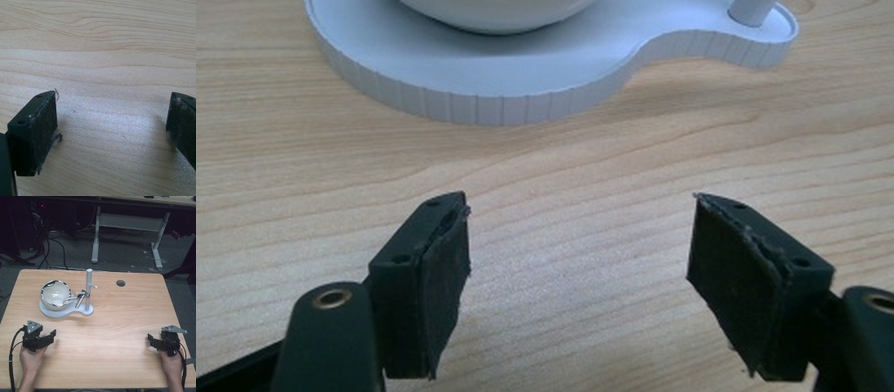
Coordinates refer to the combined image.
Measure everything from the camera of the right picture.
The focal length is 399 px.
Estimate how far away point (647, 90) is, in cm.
19.4
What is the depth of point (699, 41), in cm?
21.1
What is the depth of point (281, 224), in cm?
13.0
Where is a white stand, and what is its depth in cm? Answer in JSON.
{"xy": [521, 70], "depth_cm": 17.0}
